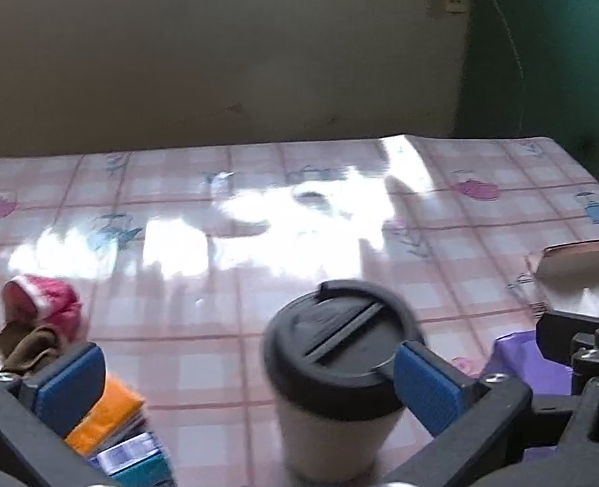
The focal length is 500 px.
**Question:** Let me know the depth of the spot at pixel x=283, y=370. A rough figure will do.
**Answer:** 23 centimetres

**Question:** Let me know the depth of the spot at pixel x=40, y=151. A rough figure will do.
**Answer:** 110 centimetres

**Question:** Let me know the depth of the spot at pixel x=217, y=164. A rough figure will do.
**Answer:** 59 centimetres

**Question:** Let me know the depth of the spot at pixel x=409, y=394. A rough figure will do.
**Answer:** 14 centimetres

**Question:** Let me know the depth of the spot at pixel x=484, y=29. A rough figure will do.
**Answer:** 111 centimetres

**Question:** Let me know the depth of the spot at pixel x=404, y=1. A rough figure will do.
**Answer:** 110 centimetres

